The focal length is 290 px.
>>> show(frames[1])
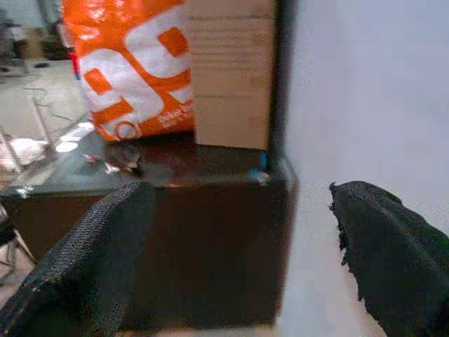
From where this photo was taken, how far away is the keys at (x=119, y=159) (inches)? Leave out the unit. 25.0
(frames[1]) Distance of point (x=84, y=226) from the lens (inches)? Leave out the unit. 2.7
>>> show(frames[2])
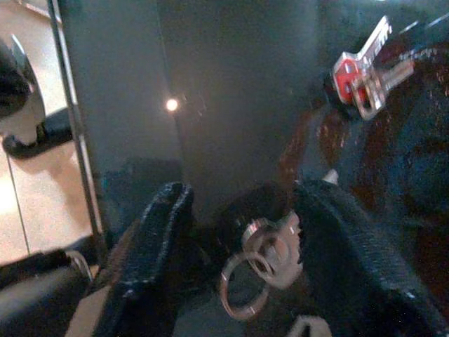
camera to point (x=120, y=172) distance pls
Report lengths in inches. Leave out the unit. 4.3
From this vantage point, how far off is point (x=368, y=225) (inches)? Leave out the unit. 2.8
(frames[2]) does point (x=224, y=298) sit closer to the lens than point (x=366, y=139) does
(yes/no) Yes
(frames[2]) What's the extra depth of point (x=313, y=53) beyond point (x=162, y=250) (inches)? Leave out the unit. 3.2
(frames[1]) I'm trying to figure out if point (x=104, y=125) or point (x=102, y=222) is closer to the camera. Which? point (x=102, y=222)
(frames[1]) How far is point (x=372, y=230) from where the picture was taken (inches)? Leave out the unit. 3.2
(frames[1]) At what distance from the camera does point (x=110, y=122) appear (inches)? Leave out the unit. 27.1
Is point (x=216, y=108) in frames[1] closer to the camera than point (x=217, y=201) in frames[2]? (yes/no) No
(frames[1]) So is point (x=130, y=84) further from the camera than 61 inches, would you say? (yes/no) No
